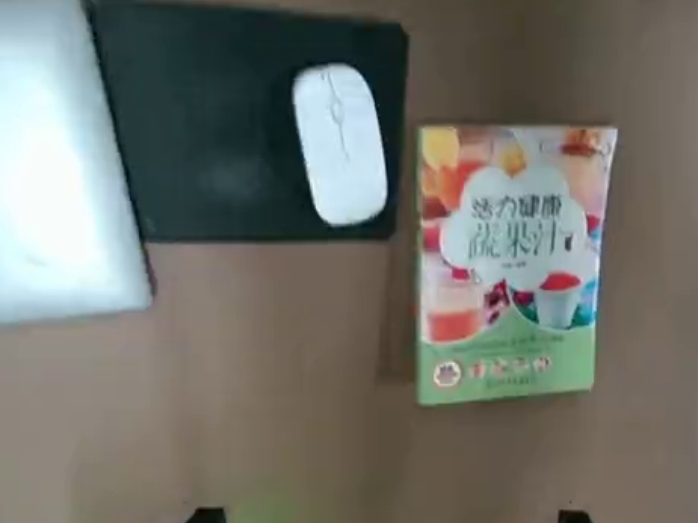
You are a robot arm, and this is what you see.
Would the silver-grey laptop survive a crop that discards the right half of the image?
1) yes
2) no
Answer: 1)
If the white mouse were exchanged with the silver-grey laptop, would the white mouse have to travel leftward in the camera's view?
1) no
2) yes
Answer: 2)
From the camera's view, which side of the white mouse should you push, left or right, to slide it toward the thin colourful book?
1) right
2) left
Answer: 2)
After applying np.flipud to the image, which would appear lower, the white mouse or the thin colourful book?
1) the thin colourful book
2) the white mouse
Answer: 2)
